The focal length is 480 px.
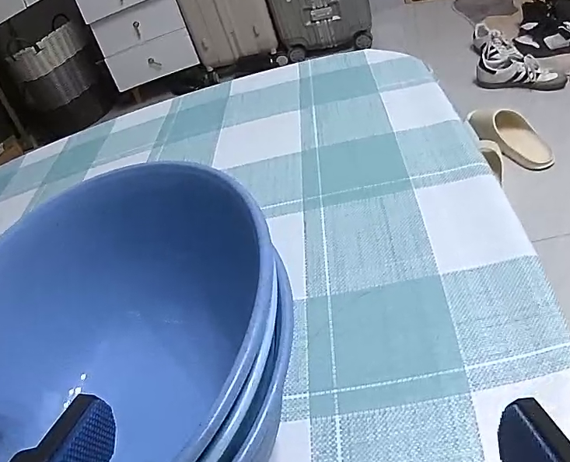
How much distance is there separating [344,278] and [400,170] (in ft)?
0.366

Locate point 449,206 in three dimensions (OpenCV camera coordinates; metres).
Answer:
(0.110, -0.017, 0.307)

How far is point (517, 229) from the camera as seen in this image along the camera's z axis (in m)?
0.276

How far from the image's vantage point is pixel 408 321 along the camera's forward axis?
250 mm

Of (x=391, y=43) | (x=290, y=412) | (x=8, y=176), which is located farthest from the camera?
(x=391, y=43)

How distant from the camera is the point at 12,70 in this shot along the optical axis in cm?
188.2

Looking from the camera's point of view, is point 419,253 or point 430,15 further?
point 430,15

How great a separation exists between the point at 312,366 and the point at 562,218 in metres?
0.884

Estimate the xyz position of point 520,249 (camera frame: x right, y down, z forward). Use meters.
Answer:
(0.142, 0.009, 0.263)

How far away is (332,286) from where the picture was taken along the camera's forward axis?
0.285 meters

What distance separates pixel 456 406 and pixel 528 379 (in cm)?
3.9

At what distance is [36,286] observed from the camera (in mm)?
240

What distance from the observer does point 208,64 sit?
1.902 metres

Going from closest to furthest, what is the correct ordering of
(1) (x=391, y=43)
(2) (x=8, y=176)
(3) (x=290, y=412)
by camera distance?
(3) (x=290, y=412) → (2) (x=8, y=176) → (1) (x=391, y=43)

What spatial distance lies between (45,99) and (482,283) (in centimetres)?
218.3

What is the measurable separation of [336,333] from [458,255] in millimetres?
89

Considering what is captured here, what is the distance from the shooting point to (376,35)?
1947 millimetres

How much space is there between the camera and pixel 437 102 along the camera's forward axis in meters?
0.414

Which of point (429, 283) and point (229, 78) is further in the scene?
point (229, 78)

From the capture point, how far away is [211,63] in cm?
190.2

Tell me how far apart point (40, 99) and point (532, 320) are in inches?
88.67

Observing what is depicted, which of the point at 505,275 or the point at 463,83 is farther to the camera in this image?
the point at 463,83

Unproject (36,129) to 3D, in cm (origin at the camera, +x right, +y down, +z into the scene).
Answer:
(-126.4, -53.8, 215.8)
